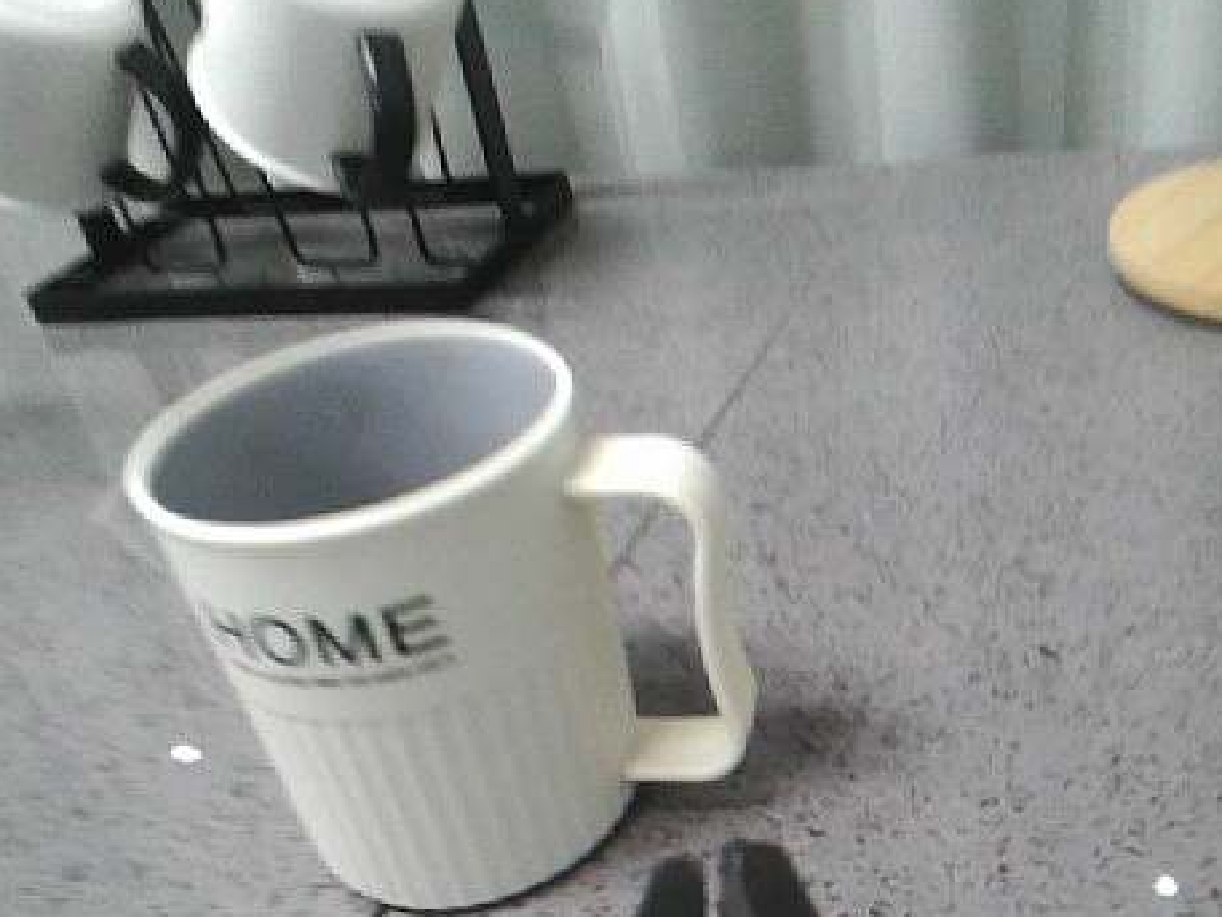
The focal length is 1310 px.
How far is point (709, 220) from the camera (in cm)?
59.3
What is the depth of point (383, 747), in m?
0.24
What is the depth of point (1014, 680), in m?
0.30
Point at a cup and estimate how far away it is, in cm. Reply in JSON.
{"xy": [364, 546], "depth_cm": 21.1}
